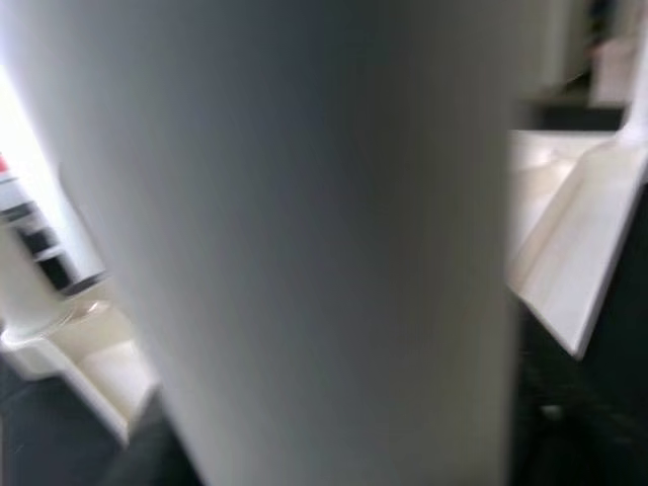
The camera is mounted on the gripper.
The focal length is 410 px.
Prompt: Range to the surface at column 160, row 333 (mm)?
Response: That's 61 mm.

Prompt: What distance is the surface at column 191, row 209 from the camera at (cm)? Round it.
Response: Depth: 5 cm.

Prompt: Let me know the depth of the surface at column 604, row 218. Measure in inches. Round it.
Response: That's 13 in.

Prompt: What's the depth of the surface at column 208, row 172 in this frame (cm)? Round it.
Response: The depth is 5 cm.

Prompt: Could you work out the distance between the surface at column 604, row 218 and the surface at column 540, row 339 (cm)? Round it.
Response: I get 33 cm.

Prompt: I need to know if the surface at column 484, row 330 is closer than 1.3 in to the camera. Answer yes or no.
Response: no

